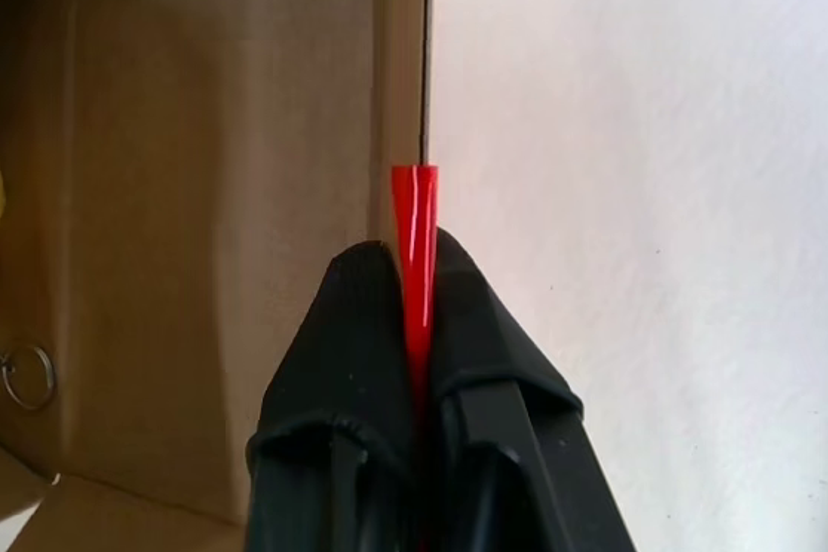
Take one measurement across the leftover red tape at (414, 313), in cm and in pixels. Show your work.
True size ≈ 2.5 cm
Edges: (414, 165), (414, 395)
Size in the image = 395 − 165 = 230 px
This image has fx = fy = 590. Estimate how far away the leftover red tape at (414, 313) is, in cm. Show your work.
Distance from the camera = focal length × true size ÷ size in the image = 590 × 2.5 ÷ 230 = 6.4 cm
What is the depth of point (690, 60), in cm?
18.5
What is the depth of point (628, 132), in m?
0.188
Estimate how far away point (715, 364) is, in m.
0.185
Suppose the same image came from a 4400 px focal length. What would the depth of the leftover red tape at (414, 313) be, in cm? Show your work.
Distance from the camera = focal length × true size ÷ size in the image = 4400 × 2.5 ÷ 230 = 47.8 cm
